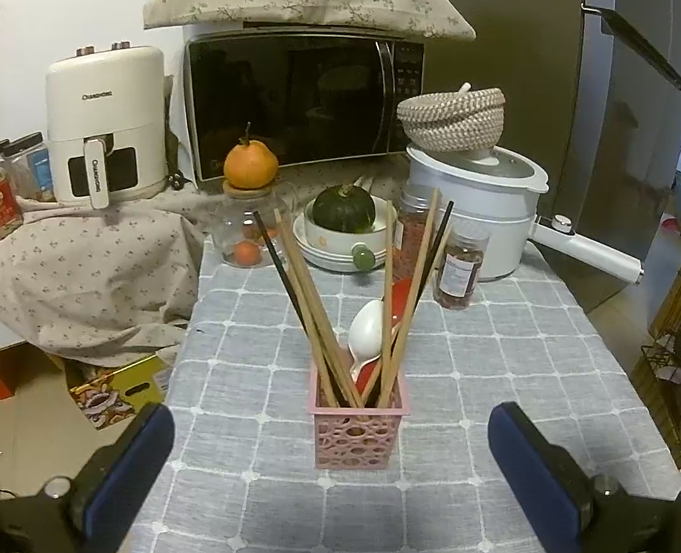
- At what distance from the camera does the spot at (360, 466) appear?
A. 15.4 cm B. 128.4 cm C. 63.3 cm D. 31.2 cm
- D
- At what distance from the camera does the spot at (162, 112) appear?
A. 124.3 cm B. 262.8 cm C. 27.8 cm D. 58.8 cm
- D
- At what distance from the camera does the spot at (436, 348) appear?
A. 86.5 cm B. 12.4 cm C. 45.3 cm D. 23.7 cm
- C
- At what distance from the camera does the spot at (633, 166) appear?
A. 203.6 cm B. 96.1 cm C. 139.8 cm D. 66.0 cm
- D
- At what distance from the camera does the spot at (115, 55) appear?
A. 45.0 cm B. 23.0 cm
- A
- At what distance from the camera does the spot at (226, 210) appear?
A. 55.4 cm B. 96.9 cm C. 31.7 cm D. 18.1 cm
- A
